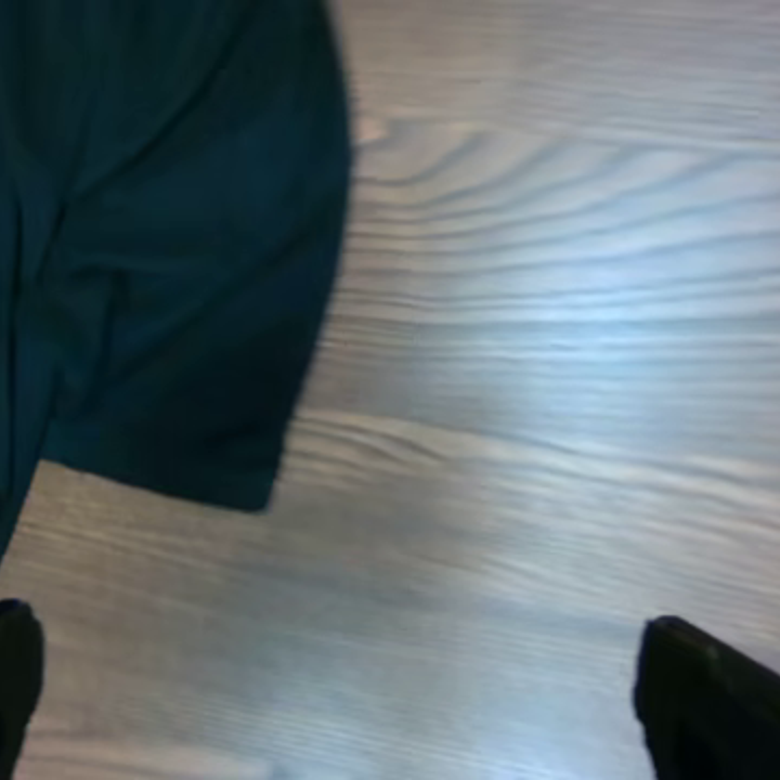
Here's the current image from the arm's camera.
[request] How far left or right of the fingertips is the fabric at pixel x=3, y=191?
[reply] Around 15.1 centimetres to the left.
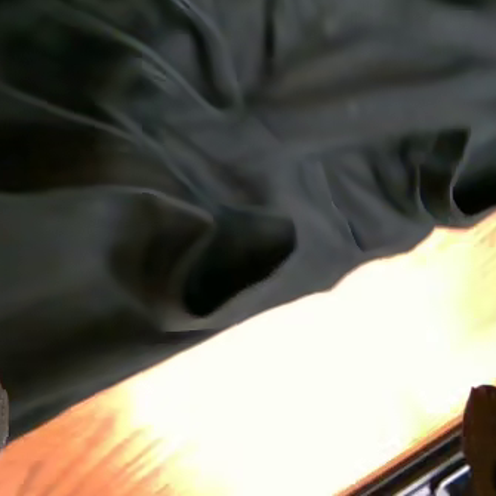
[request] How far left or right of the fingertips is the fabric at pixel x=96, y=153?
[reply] Around 5.1 centimetres to the left.
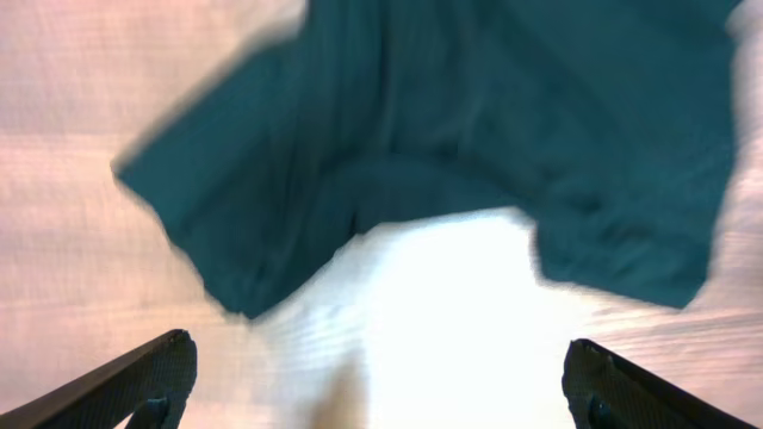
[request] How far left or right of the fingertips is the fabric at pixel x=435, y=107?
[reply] Around 4.0 centimetres to the right.
